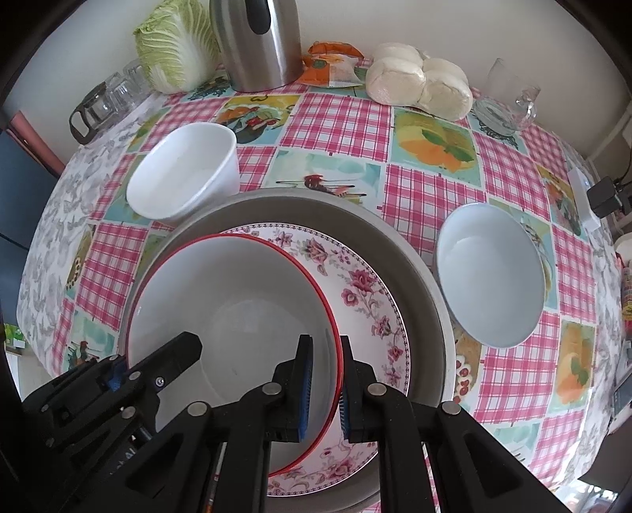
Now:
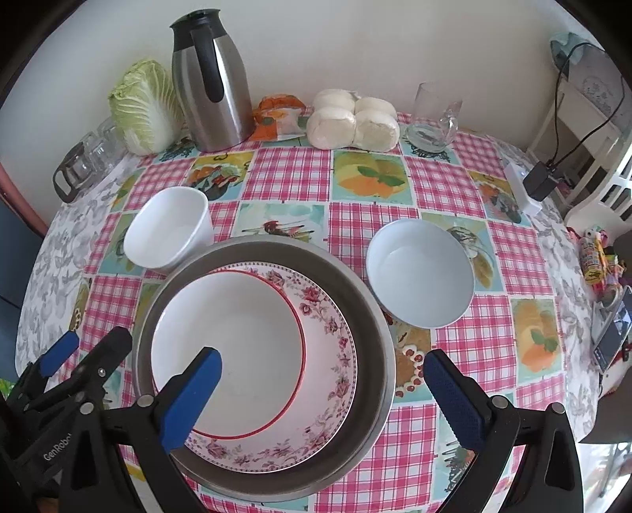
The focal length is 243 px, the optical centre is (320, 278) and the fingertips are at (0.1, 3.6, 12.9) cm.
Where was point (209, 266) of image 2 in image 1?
[227, 222]
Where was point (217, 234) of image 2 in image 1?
[245, 183]
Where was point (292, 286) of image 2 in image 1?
[337, 264]
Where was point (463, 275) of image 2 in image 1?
[533, 283]
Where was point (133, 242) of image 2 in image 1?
[139, 185]
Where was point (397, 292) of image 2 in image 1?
[462, 288]
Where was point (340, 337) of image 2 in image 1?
[391, 345]
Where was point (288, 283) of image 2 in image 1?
[332, 260]
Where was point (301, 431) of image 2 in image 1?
[320, 451]
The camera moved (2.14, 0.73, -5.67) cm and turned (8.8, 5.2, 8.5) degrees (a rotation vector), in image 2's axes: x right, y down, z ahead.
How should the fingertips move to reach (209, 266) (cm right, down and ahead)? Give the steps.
Match in image 1: (227, 222)
Lens distortion: too large to triangulate
Estimated depth ≈ 21.3 cm
Right of the camera ≈ -10.5 cm
Down from the camera ≈ -1.1 cm
Offset = (right, down, depth) - fingertips = (-10.5, -1.1, 21.3) - (0.1, 3.6, 12.9) = (-10.6, -4.7, 8.4) cm
If I closed now, would that point be between the fingertips? no
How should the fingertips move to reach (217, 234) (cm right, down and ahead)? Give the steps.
Match in image 1: (245, 183)
Lens distortion: small
Without the rotation = (245, 183) rotated by (-8.8, -5.2, -8.5) degrees = (213, 235)
Disparity in x = 213 - 217 = -4 px, too small to triangulate
Estimated depth ≈ 29.3 cm
Right of the camera ≈ -13.3 cm
Down from the camera ≈ -5.7 cm
Offset = (right, down, depth) - fingertips = (-13.3, -5.7, 29.3) - (0.1, 3.6, 12.9) = (-13.4, -9.3, 16.4) cm
If I closed now, would that point be between the fingertips? no
